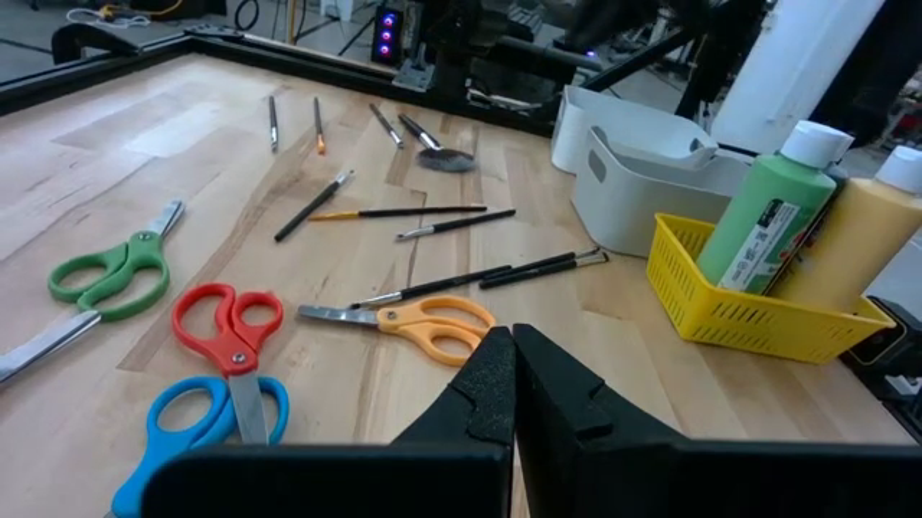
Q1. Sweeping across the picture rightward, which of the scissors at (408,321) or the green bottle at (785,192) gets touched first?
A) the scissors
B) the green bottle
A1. A

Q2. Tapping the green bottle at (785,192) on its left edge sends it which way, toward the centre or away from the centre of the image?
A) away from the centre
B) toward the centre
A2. A

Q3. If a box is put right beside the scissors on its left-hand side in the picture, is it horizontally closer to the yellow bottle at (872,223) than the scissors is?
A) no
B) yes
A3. A

